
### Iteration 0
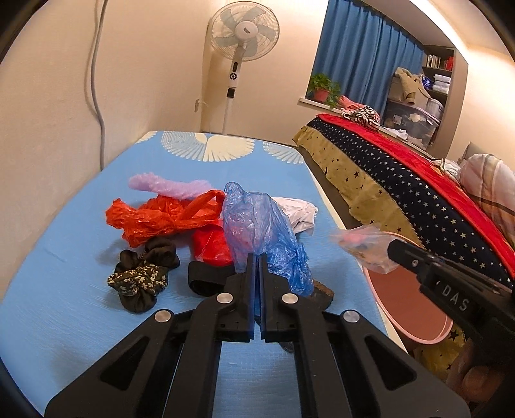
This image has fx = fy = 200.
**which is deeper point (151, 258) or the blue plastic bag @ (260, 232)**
Point (151, 258)

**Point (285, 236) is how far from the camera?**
15 centimeters

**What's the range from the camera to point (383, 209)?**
48 centimeters

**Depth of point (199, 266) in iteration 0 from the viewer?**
18 centimeters

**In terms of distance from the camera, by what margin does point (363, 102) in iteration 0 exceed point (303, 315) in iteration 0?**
186 centimeters


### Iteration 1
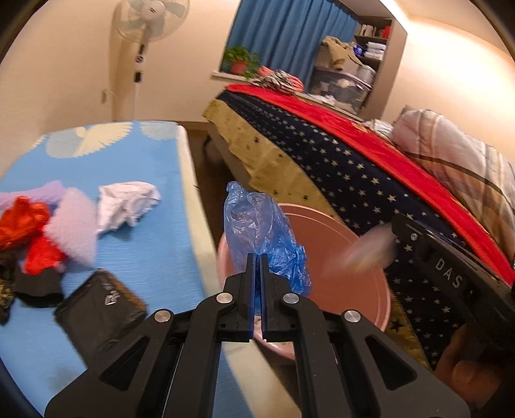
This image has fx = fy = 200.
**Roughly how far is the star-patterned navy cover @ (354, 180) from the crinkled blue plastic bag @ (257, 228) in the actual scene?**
24 centimeters

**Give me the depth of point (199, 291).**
15 centimeters

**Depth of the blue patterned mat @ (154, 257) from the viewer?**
17 centimeters

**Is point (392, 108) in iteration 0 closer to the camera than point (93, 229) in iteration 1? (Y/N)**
N

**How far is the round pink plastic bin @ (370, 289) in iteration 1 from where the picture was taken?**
26 centimeters

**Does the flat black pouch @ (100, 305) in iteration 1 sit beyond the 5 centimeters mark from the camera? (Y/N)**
Y

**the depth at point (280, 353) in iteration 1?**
14 centimeters

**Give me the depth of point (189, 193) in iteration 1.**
27 centimeters

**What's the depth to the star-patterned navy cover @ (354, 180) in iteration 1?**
31 centimeters

